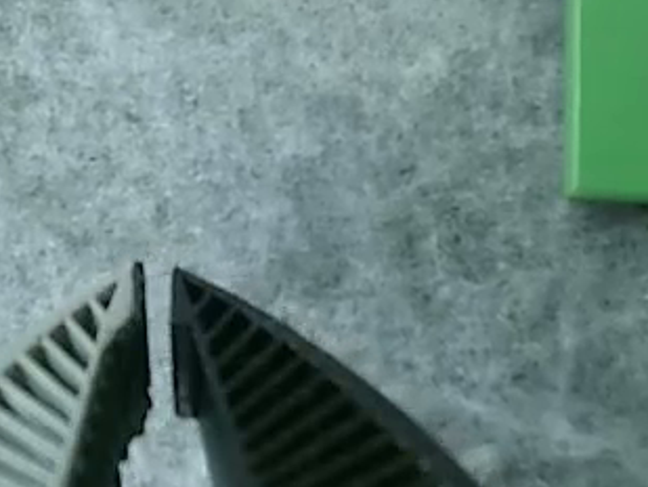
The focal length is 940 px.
What's the distance from my viewpoint to point column 382, row 3, in inches? No need to be exact. Say it as you would aloud. Six inches.
What's the camera depth reading for point column 435, row 32, in inches? No need to be exact. Say it as you would aloud. Six inches.
How far back from the lens is point column 573, row 177, in inches? No need to be exact. Say it as you would aloud. Five inches.
